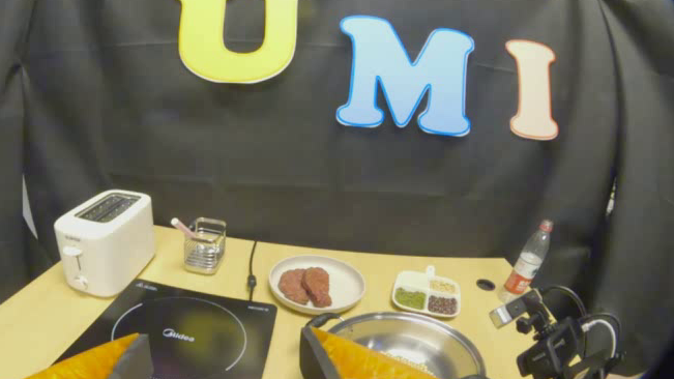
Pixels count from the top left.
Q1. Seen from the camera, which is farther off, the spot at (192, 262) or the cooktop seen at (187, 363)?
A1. The spot at (192, 262).

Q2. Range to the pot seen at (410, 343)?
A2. 0.542 m.

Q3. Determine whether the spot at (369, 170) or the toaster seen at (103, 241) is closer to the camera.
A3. The toaster seen at (103, 241).

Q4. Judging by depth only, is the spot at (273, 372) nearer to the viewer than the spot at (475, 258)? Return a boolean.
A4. True

